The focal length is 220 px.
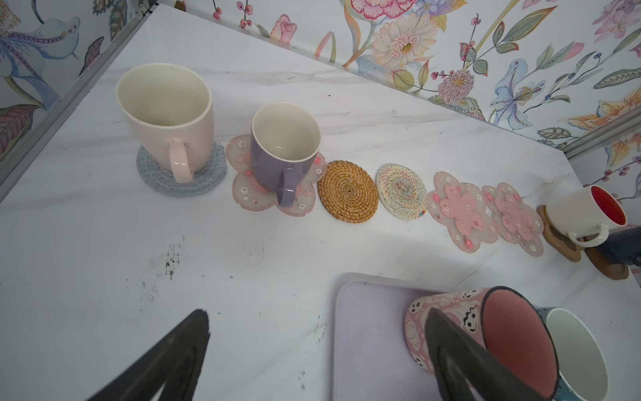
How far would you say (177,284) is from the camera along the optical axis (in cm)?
24.7

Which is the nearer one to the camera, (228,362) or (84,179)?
(228,362)

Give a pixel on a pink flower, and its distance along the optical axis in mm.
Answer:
(243,187), 317 mm

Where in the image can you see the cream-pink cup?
(166,115)

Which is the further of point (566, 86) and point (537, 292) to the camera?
point (566, 86)

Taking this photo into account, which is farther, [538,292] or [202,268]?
[538,292]

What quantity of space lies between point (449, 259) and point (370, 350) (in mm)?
200

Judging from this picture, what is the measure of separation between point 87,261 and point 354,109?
456mm

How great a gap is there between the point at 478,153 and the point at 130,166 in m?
0.675

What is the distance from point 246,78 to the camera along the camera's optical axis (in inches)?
16.30

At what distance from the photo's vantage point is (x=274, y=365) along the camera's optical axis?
9.54 inches

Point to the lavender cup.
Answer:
(282, 148)

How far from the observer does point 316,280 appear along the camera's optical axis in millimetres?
294

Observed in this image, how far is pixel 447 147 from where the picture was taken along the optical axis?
50.9cm

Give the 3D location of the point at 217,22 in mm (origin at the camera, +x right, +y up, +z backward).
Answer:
(-220, 355, -497)

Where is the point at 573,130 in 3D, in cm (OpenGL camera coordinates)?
(76.3, 18.0, -67.1)

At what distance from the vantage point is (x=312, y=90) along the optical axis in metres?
0.456

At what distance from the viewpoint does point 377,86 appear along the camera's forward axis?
530 mm

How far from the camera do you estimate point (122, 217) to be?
0.259 metres

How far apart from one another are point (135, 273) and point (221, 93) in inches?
11.01
